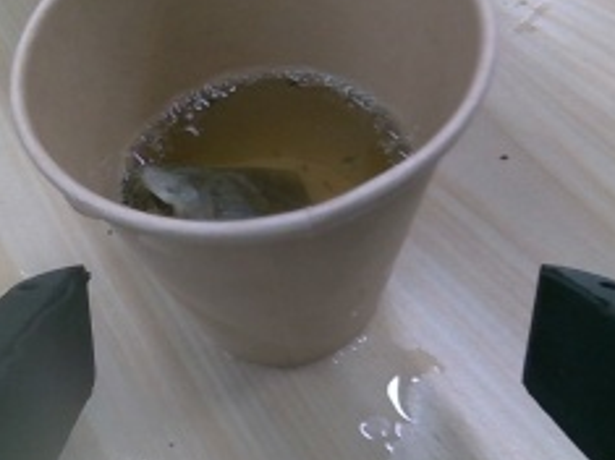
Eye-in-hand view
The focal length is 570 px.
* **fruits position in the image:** fruits not found
* **sensor-to-tan paper cup at (x=260, y=171) distance:** 0.124 meters
* **point (x=134, y=343) depth value:** 0.148 meters
* **point (x=597, y=320) distance from lens:** 0.084 meters
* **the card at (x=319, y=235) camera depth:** not in this picture
